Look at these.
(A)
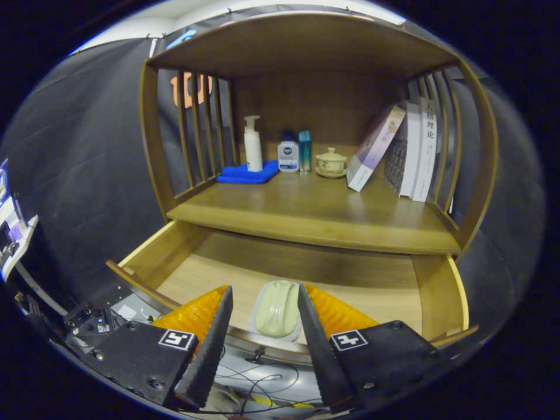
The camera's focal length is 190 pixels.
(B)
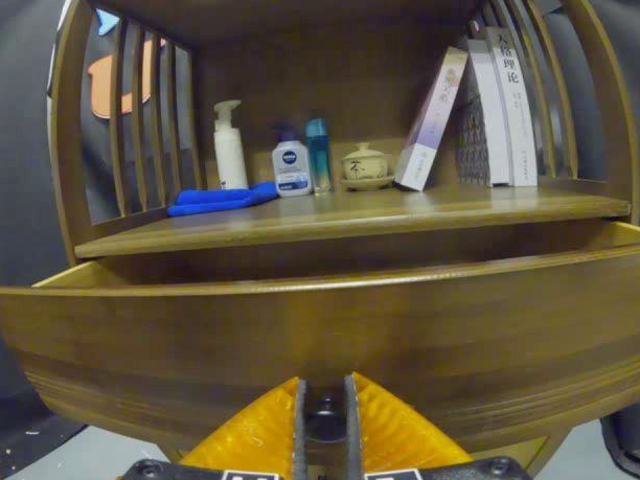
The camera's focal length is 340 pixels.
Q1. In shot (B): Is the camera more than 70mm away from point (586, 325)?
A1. Yes.

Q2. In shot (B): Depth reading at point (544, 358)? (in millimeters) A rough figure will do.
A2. 135mm.

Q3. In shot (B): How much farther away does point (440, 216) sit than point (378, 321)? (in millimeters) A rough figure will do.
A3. 104mm.

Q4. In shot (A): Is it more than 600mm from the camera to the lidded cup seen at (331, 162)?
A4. No.

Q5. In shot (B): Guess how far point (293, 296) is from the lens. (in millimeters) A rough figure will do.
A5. 136mm.

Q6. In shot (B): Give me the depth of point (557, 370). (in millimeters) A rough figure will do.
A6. 136mm.

